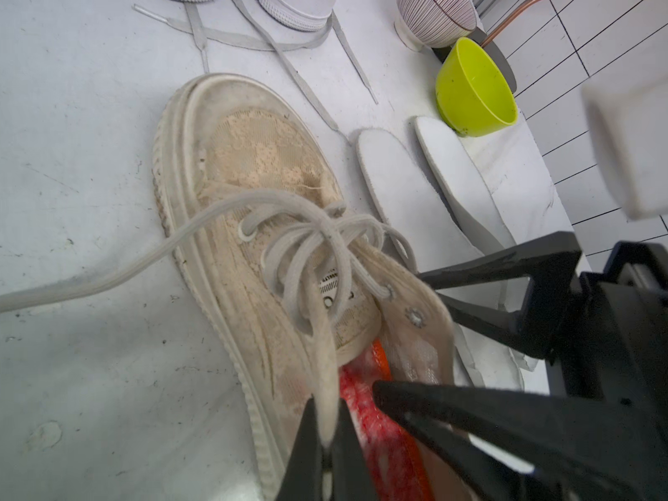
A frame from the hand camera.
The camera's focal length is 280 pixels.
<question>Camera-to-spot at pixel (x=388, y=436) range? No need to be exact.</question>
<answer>roughly 14 centimeters</answer>
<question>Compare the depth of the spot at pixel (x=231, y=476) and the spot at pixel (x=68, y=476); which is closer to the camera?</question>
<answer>the spot at pixel (x=68, y=476)</answer>
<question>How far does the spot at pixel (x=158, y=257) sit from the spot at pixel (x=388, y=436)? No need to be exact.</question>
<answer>roughly 14 centimeters</answer>
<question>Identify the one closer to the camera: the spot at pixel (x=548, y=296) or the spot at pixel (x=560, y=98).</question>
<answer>the spot at pixel (x=548, y=296)</answer>
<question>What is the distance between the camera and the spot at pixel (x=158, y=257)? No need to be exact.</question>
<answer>roughly 13 centimeters</answer>
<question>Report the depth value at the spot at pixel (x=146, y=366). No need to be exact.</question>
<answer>roughly 12 centimeters</answer>
